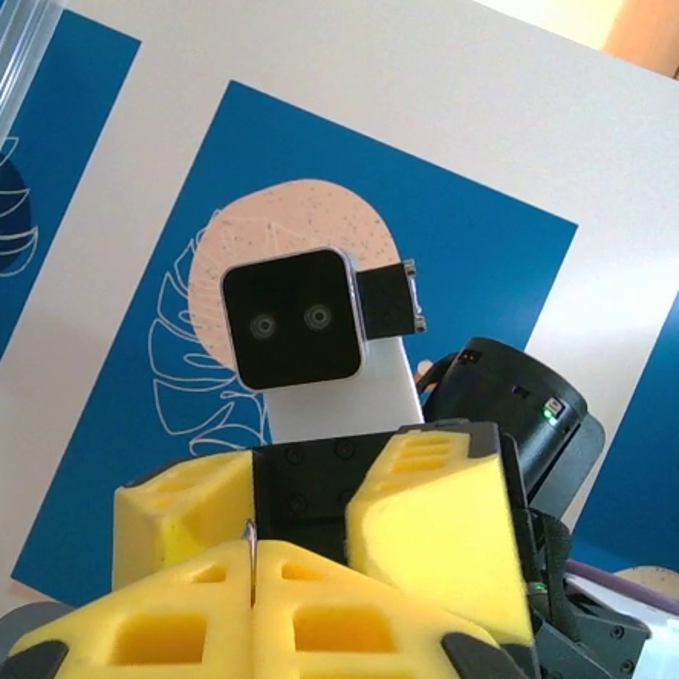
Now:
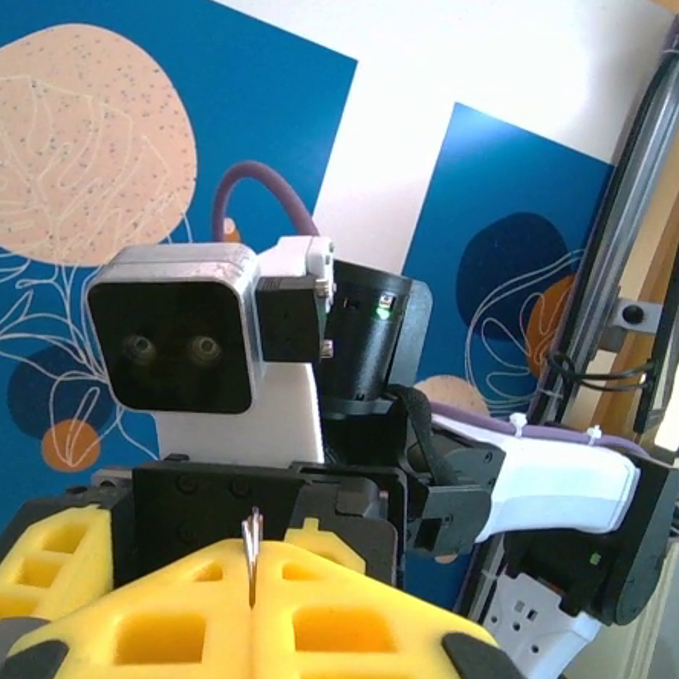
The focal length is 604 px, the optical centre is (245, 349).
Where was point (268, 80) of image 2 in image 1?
[483, 237]
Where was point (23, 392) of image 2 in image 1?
hidden
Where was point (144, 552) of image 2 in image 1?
hidden
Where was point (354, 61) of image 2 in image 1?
[574, 226]
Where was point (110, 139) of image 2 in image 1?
hidden
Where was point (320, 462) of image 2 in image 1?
moved
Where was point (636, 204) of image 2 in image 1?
out of view
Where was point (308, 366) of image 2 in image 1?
moved
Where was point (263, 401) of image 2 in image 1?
moved
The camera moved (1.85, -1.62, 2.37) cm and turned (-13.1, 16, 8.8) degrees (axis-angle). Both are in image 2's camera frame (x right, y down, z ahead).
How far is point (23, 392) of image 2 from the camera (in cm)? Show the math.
In image 1: hidden, so can't triangulate
Estimated depth ≈ 62.8 cm
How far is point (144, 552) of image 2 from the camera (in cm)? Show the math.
In image 1: hidden, so can't triangulate
Estimated depth ≈ 17.3 cm
